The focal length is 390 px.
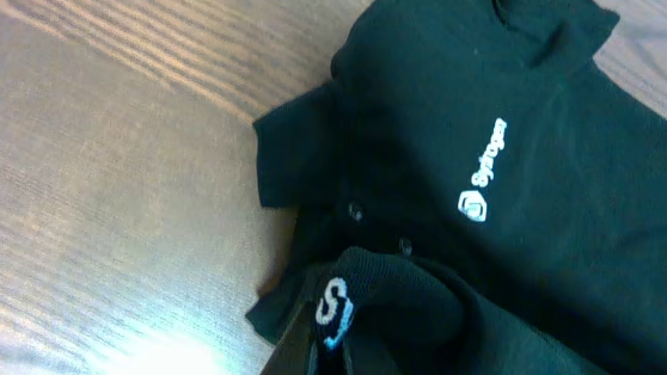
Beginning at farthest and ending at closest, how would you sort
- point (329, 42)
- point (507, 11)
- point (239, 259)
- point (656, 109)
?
point (656, 109)
point (507, 11)
point (329, 42)
point (239, 259)

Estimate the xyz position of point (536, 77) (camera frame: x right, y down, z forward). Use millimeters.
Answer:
(168, -92, 325)

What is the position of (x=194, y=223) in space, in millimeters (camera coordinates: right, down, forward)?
(-92, 24, 254)

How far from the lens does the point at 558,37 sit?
332mm

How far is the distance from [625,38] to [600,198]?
0.173 meters

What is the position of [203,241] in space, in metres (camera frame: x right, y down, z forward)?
(-0.086, 0.036, 0.254)

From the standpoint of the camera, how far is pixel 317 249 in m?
0.258

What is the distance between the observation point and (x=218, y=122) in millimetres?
272

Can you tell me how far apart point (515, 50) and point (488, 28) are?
30mm

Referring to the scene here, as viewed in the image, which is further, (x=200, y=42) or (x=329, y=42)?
(x=329, y=42)

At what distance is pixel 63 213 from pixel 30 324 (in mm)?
67

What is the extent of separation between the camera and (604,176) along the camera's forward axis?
32.5cm

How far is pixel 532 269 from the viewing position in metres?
0.288

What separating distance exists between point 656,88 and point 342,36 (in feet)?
0.995

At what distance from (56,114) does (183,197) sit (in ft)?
0.330

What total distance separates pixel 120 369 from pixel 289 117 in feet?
0.620

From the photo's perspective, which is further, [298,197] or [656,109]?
[656,109]

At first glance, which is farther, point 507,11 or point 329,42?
point 507,11

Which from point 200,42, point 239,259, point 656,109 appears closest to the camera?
point 239,259

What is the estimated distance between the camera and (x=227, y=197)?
0.263 metres

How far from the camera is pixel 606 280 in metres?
0.299

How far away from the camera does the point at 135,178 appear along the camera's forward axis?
0.252 metres

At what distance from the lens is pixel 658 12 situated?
38.9 centimetres
